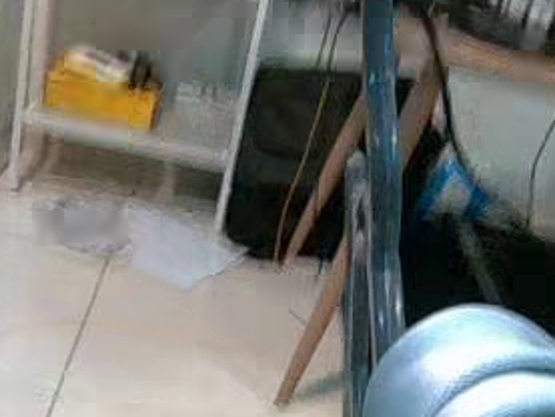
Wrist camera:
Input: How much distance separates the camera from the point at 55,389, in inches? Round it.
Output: 55
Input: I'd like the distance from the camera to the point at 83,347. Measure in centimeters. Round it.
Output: 153
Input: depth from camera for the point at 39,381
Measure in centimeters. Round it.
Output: 140
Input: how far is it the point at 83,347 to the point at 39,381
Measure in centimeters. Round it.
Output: 14
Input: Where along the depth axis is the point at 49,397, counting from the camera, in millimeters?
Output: 1374
